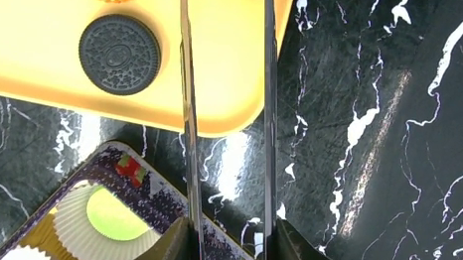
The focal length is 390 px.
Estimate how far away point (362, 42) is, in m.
0.228
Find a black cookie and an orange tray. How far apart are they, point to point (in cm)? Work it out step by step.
Black cookie: pixel (119, 50), depth ≈ 21.9 cm
Orange tray: pixel (5, 13), depth ≈ 22.2 cm
Offset across the image ≈ 7.1 cm
Depth offset = 22.2 - 21.9 = 0.3 cm
Distance = √(offset across the image² + depth offset²) = √(7.1² + 0.3²) = 7.1 cm
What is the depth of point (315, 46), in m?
0.230
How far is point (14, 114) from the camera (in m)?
0.253
